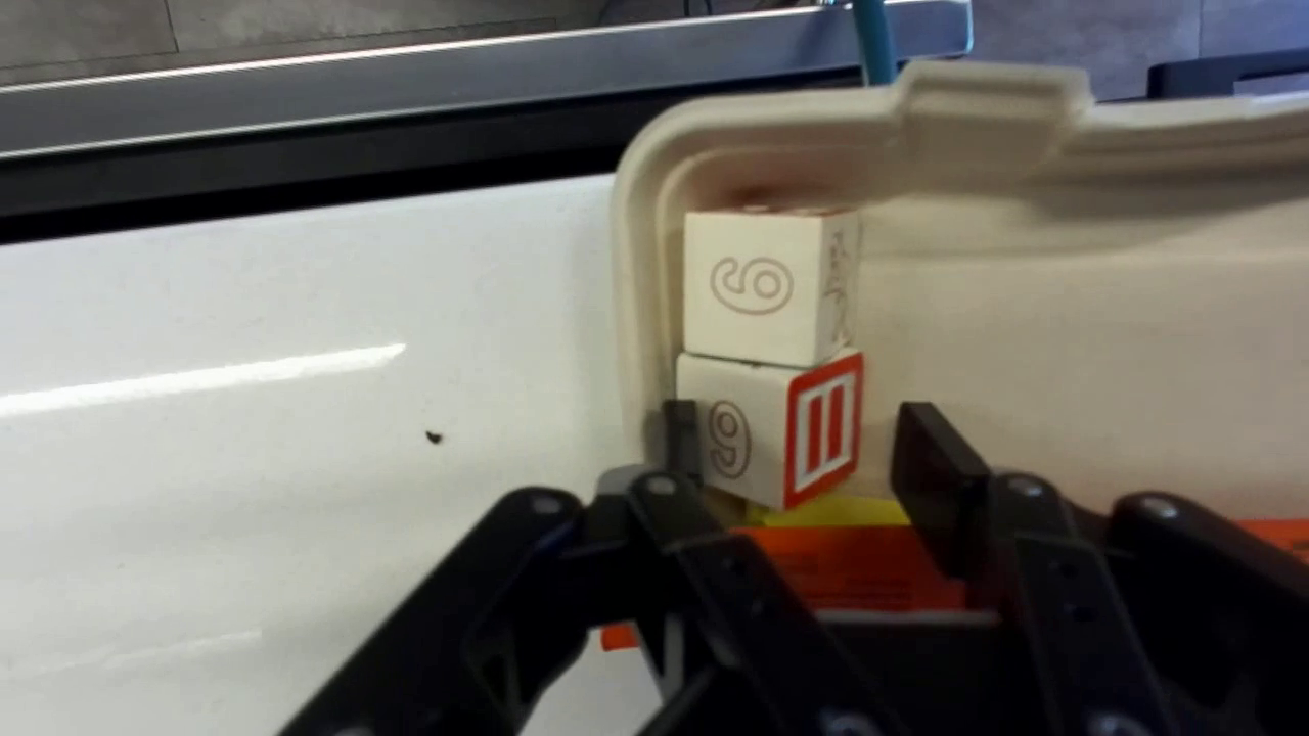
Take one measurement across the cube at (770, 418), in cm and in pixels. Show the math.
Physical span ≈ 2.9 cm
Endpoints: (769, 366), (773, 507)
Apparent span = √((773 - 769)² + (507 - 366)²) = 141 px
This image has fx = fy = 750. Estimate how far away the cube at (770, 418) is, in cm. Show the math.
Depth = focal length · physical span / apparent span = 750 · 2.9 / 141 = 15.4 cm
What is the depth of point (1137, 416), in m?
0.169
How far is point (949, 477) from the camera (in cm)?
13.6
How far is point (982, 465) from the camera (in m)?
0.133
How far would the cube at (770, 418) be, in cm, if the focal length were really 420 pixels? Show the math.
Depth = focal length · physical span / apparent span = 420 · 2.9 / 141 = 8.6 cm
